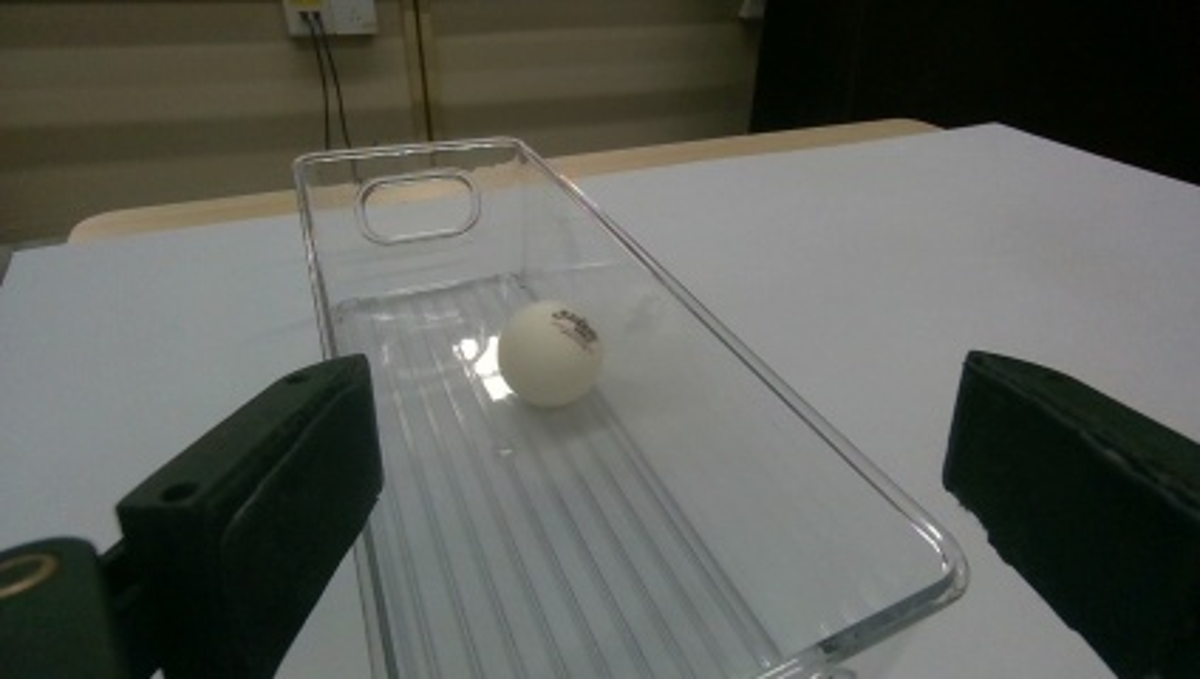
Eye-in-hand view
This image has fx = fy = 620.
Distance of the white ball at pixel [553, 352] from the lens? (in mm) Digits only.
221
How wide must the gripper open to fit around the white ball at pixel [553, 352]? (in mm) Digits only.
40
